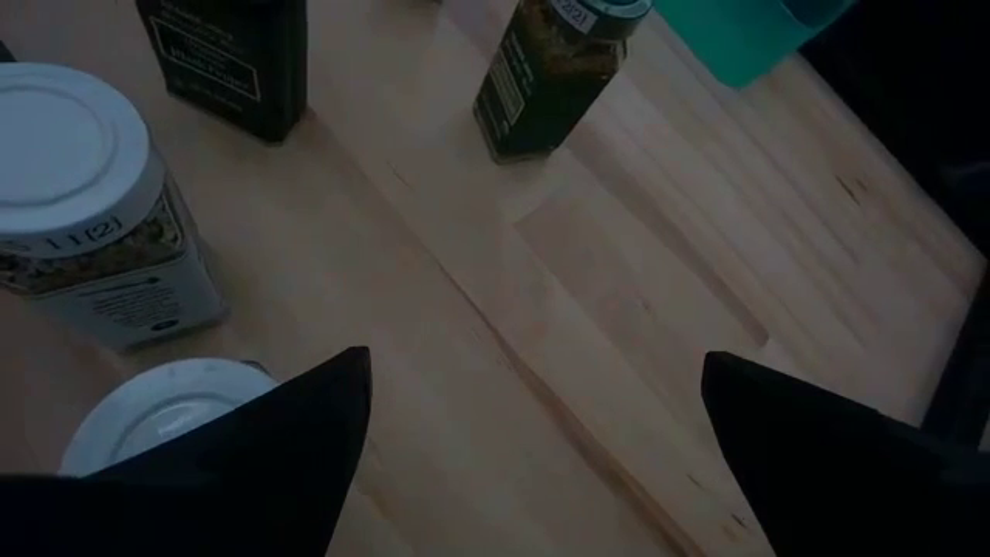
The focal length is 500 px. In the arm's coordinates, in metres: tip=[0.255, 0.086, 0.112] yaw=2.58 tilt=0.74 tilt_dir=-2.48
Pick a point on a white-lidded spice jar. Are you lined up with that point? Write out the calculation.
White-lidded spice jar: pixel (101, 257)
Going straight down, the gripper lands at: (436, 410)
Error right in the picture ~ -0.104 m
Error up in the picture ~ 0.028 m
Picture right, in the arm's axes = (cos(yaw), sin(yaw)) = (cos(2.58), sin(2.58)) = (-0.846, 0.533)
Picture up, in the arm's axes = (-sin(yaw), cos(yaw)) = (-0.533, -0.846)
Move = error right * picture right + error up * picture up = -0.104 * (-0.846, 0.533) + 0.028 * (-0.533, -0.846) = (0.073, -0.079) m
Target = tip + move = (0.255, 0.086) + (0.073, -0.079) = (0.328, 0.007) m
Distance to move = sqrt(0.073**2 + (-0.079)**2) = 0.108 m
Lined up (within 0.02 m)? 0.108 >= 0.02, so no
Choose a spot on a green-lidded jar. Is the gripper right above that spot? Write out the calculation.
Green-lidded jar: pixel (559, 61)
Going straight down, the gripper lands at: (436, 410)
Error right in the picture ~ 0.033 m
Error up in the picture ~ 0.140 m
Picture right, in the arm's axes = (cos(yaw), sin(yaw)) = (cos(2.58), sin(2.58)) = (-0.846, 0.533)
Picture up, in the arm's axes = (-sin(yaw), cos(yaw)) = (-0.533, -0.846)
Move = error right * picture right + error up * picture up = 0.033 * (-0.846, 0.533) + 0.140 * (-0.533, -0.846) = (-0.103, -0.101) m
Target = tip + move = (0.255, 0.086) + (-0.103, -0.101) = (0.152, -0.015) m
Distance to move = sqrt((-0.103)**2 + (-0.101)**2) = 0.144 m
Lined up (within 0.02 m)? 0.144 >= 0.02, so no
